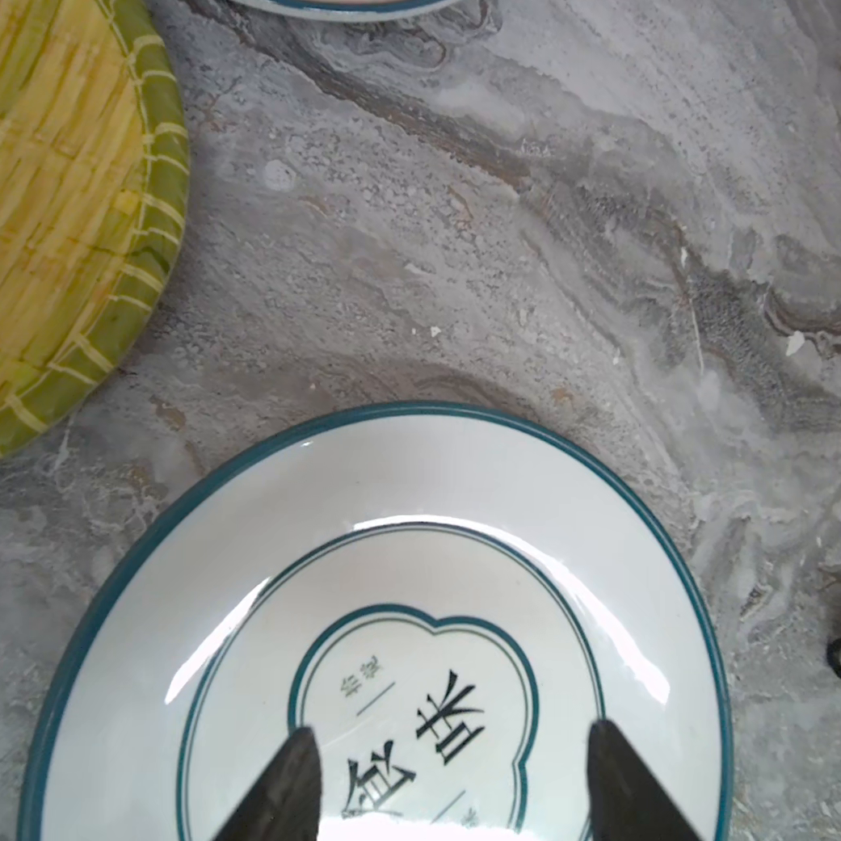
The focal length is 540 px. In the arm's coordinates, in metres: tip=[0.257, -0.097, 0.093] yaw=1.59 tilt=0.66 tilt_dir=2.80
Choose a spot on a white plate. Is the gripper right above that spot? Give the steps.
White plate: at (412, 582)
Going straight down, the gripper lands at: (378, 656)
Error right in the image ≈ 0.010 m
Error up in the image ≈ 0.021 m
Image right, in the arm's axes = (cos(yaw), sin(yaw)) = (cos(1.59), sin(1.59)) = (-0.019, 1.000)
Image up, in the arm's axes = (-sin(yaw), cos(yaw)) = (-1.000, -0.019)
Move = error right · image right + error up · image up = 0.010 · (-0.019, 1.000) + 0.021 · (-1.000, -0.019) = (-0.021, 0.010) m
New position = tip + move = (0.257, -0.097) + (-0.021, 0.010) = (0.236, -0.087) m
Distance to move = √((-0.021)² + 0.010²) = 0.023 m
Lined up (within 0.02 m)? 0.023 ≥ 0.02, so no
